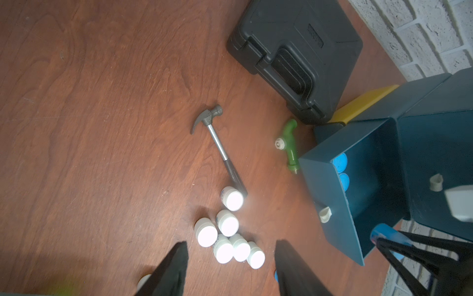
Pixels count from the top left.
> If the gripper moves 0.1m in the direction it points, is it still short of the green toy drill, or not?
Yes
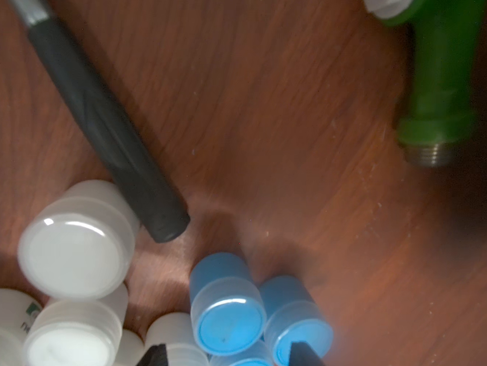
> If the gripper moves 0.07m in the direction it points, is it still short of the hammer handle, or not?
No
